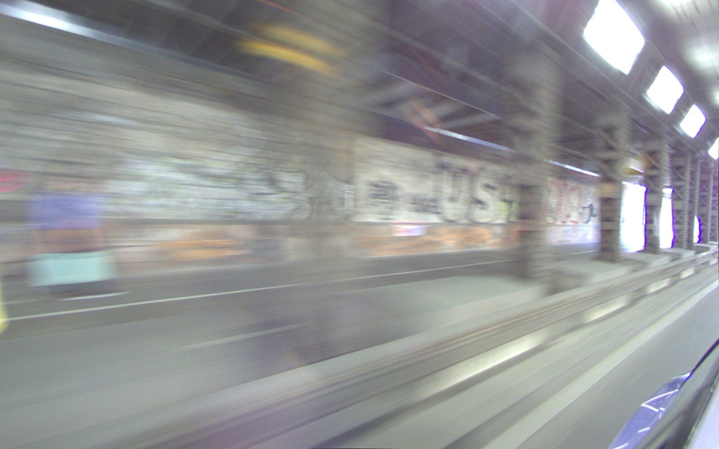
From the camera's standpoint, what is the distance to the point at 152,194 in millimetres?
7484

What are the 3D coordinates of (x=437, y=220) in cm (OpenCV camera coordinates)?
(299, 0, 1350)

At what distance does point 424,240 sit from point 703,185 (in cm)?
1198

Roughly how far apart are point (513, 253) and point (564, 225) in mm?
18258

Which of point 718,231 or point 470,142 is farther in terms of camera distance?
point 718,231

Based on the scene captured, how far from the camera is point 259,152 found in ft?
29.4

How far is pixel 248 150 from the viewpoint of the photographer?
345 inches

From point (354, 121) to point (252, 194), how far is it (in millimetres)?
6618

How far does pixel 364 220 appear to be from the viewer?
435 inches

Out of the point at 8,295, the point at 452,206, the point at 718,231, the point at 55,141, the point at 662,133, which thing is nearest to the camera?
the point at 8,295

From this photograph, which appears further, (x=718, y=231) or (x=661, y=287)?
(x=718, y=231)

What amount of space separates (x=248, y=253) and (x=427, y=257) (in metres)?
5.45

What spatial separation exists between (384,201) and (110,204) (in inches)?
285

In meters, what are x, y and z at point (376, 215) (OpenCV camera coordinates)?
(0.66, -0.14, 11.49)

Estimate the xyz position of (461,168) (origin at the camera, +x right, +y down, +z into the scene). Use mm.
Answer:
(4122, -1914, 14332)

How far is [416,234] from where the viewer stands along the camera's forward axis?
493 inches

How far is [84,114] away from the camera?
6744 millimetres

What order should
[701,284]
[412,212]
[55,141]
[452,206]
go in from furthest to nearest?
[452,206] > [412,212] > [701,284] > [55,141]

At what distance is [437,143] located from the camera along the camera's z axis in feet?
44.1

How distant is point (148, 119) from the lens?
739 centimetres

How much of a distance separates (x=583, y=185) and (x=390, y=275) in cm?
2000

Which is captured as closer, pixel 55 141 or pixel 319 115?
pixel 319 115

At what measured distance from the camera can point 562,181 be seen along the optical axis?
20.6m
